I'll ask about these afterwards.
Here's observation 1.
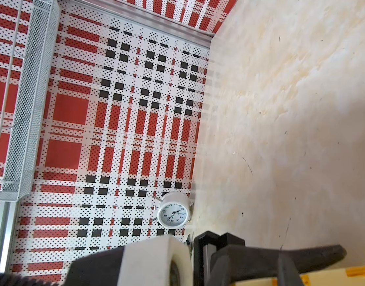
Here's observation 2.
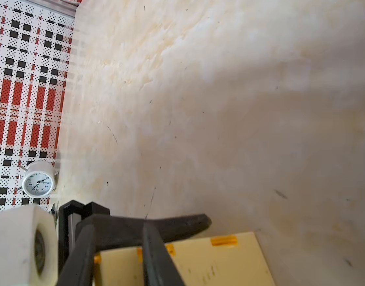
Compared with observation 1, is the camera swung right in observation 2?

Yes.

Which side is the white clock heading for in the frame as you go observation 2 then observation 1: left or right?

Right.

